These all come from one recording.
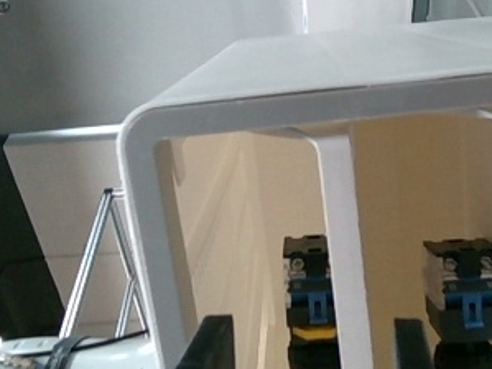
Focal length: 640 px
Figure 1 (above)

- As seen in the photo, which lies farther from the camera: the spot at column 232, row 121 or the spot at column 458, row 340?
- the spot at column 458, row 340
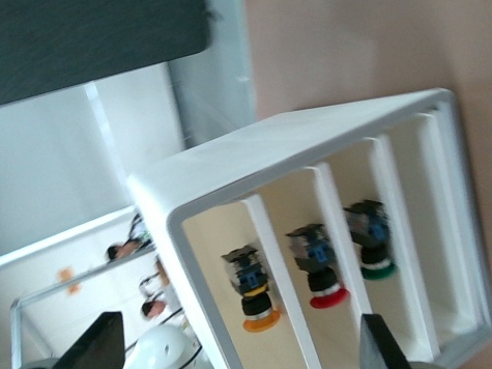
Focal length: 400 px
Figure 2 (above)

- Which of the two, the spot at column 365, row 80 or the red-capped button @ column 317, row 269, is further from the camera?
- the spot at column 365, row 80
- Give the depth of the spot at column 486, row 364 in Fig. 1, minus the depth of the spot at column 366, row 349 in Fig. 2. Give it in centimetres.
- 13.2 cm
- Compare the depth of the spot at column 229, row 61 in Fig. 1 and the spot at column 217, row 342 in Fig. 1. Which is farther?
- the spot at column 229, row 61 in Fig. 1
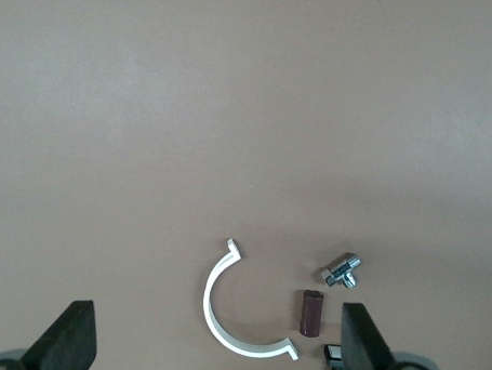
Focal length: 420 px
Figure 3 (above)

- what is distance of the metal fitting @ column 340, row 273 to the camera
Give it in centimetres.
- roughly 61.0 cm
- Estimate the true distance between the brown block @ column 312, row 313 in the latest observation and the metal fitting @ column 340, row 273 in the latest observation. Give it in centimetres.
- roughly 7.2 cm
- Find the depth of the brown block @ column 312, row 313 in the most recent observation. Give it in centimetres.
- roughly 61.6 cm
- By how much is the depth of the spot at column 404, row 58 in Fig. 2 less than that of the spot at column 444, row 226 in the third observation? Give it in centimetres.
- 20.6 cm
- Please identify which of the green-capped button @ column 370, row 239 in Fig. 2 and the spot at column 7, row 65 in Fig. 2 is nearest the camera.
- the green-capped button @ column 370, row 239 in Fig. 2
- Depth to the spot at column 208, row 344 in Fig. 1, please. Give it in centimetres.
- roughly 15.2 cm
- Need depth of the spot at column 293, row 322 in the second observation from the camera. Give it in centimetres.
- roughly 33.9 cm
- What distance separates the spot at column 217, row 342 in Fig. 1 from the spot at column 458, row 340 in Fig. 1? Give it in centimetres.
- roughly 15.3 cm
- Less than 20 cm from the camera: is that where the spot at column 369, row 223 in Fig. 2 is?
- no
